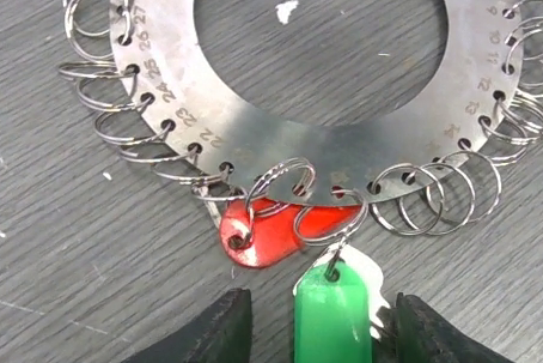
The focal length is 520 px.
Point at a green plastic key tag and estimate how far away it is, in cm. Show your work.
Position in the image: (331, 356)
Endpoints: (294, 349), (371, 349)
Size in the image = 371 − 294 = 77 px
Real size ≈ 2.2 cm
Depth = focal length × real size / size in the image = 520 × 2.2 / 77 = 14.9 cm
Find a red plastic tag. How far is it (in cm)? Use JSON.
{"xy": [273, 236], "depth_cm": 15.5}
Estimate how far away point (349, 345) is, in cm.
14.6
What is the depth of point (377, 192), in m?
0.162
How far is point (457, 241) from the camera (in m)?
0.163
